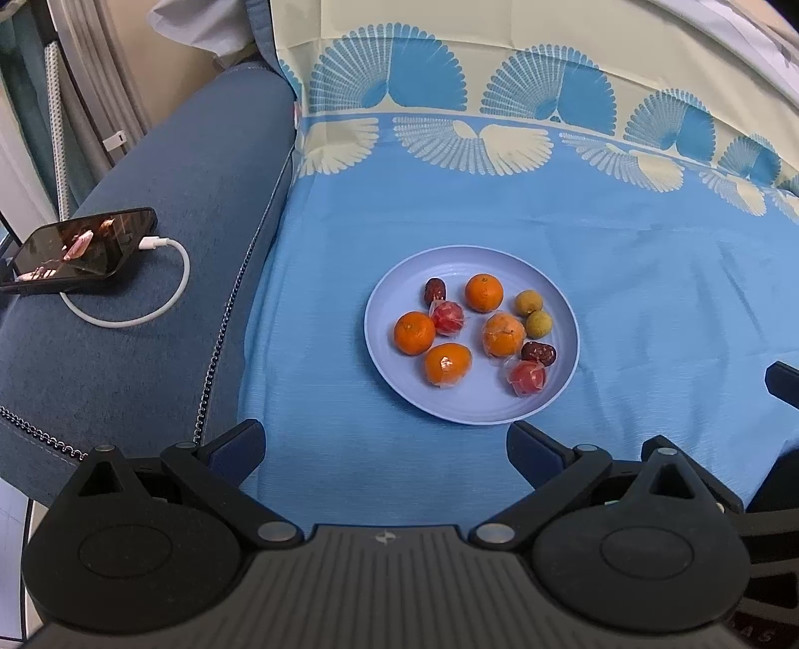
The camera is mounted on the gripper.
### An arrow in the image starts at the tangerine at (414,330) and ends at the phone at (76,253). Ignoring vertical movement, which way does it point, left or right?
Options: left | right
left

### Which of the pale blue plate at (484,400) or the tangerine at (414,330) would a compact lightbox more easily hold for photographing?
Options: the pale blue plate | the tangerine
the tangerine

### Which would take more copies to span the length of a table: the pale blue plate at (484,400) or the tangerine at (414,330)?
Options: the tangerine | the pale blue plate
the tangerine

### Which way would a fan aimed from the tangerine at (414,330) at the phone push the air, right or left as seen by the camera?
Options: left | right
left

